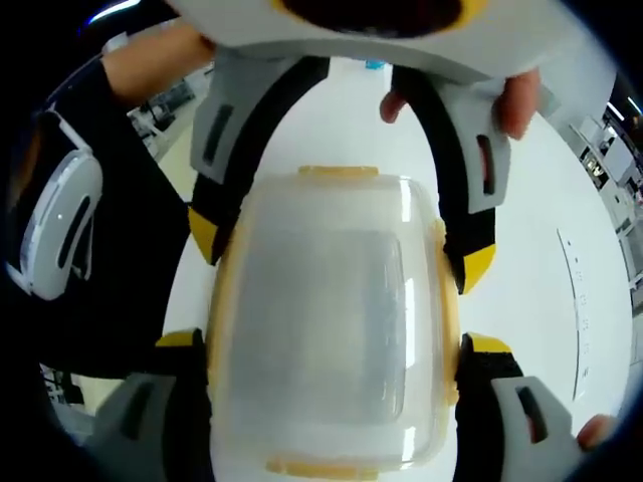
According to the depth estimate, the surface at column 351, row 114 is thirty-four centimetres from the camera.
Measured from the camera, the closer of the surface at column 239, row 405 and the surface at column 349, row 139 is the surface at column 239, row 405.
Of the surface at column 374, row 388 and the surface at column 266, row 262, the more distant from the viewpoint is the surface at column 266, row 262.
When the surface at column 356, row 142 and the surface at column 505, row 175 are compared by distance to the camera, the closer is the surface at column 505, row 175.
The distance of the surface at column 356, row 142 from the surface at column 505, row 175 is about twenty-seven centimetres.
